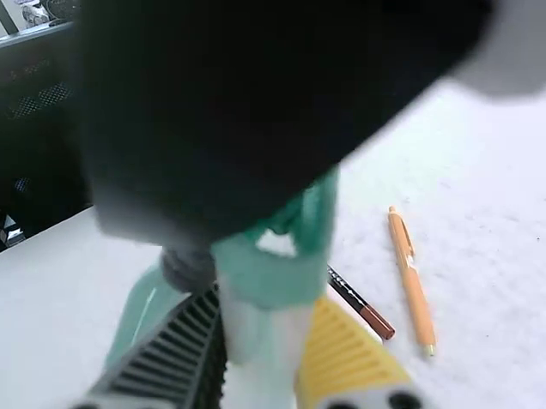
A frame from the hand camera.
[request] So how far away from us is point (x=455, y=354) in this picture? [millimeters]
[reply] approximately 243 millimeters
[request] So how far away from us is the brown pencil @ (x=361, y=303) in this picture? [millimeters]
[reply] approximately 280 millimeters
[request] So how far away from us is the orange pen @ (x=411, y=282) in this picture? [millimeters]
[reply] approximately 287 millimeters
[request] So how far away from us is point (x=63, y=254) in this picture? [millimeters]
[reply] approximately 409 millimeters
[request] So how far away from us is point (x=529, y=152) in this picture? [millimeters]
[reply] approximately 387 millimeters
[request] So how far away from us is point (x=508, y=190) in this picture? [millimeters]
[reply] approximately 351 millimeters
